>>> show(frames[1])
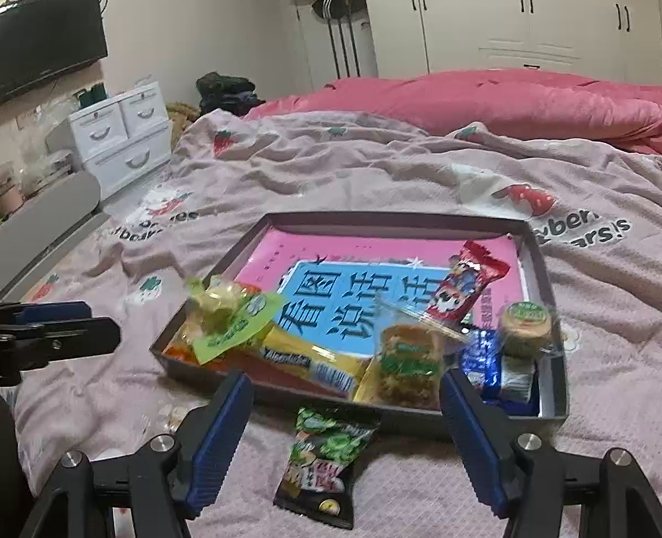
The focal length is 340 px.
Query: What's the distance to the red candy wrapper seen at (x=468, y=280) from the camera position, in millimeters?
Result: In this image, the depth of the red candy wrapper seen at (x=468, y=280) is roughly 216 mm.
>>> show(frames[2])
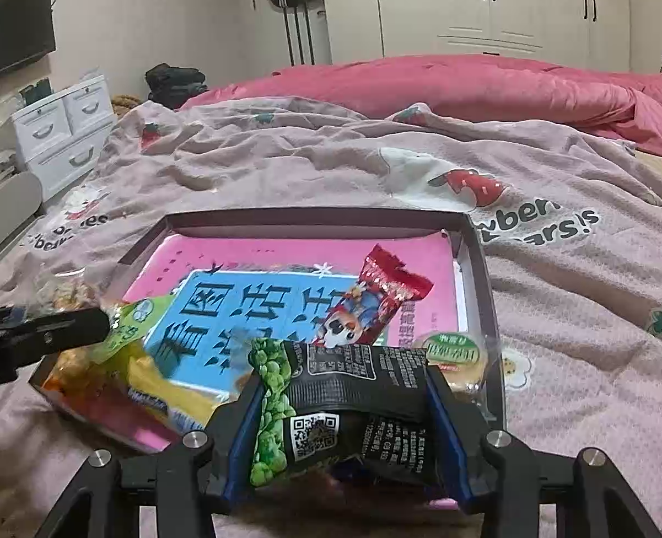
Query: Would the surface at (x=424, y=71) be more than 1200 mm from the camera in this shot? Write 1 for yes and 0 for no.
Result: 0
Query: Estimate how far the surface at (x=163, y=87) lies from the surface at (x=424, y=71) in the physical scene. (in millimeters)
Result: The segment joining the surface at (x=424, y=71) and the surface at (x=163, y=87) has a length of 1810 mm.
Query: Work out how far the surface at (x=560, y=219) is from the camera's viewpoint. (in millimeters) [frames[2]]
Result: Along the camera's viewing axis, the surface at (x=560, y=219) is 241 mm out.
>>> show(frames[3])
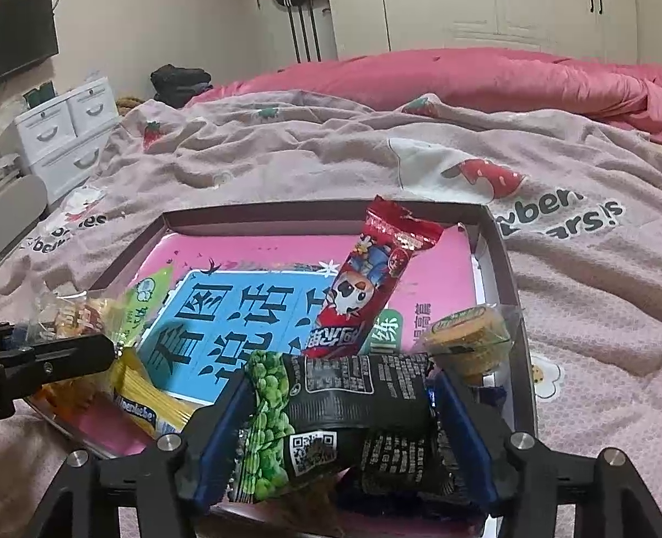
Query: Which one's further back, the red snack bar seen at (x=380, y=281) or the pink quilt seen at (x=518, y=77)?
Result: Between the pink quilt seen at (x=518, y=77) and the red snack bar seen at (x=380, y=281), the one that lies farther from the camera is the pink quilt.
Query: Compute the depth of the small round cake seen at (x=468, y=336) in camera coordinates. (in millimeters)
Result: The camera sees the small round cake seen at (x=468, y=336) at a depth of 115 mm.
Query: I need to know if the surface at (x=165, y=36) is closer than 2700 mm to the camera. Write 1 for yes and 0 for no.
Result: 1
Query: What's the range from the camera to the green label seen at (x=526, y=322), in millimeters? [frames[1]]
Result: From where the picture was taken, the green label seen at (x=526, y=322) is about 179 mm away.
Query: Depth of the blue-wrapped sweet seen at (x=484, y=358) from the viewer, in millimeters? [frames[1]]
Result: From the lens, the blue-wrapped sweet seen at (x=484, y=358) is about 192 mm away.
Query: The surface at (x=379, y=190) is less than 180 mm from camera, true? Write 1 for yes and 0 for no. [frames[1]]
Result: 0
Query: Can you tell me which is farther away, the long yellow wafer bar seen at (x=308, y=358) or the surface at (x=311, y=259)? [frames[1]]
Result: Of the long yellow wafer bar seen at (x=308, y=358) and the surface at (x=311, y=259), the one sitting further away is the surface at (x=311, y=259).
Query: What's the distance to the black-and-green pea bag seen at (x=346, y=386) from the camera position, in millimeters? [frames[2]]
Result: In camera coordinates, the black-and-green pea bag seen at (x=346, y=386) has a depth of 102 mm.
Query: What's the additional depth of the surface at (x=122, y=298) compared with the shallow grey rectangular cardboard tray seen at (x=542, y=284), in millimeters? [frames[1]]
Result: Behind the shallow grey rectangular cardboard tray seen at (x=542, y=284), at a greater camera distance, sits the surface at (x=122, y=298), by 123 mm.
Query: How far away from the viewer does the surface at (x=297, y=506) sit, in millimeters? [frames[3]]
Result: The depth of the surface at (x=297, y=506) is 100 mm.
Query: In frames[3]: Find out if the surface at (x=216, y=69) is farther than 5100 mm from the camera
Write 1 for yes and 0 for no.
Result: 0
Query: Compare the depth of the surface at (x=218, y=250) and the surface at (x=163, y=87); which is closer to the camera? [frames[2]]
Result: Between the surface at (x=218, y=250) and the surface at (x=163, y=87), the lens is nearest to the surface at (x=218, y=250).
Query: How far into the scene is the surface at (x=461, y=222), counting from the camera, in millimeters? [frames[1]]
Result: The surface at (x=461, y=222) sits 335 mm from the camera.
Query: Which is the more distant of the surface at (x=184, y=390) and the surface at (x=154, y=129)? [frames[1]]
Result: Ranking the surface at (x=184, y=390) and the surface at (x=154, y=129) by depth, the farther comes out as the surface at (x=154, y=129).
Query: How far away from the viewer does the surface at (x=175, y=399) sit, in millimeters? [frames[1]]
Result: Along the camera's viewing axis, the surface at (x=175, y=399) is 234 mm out.
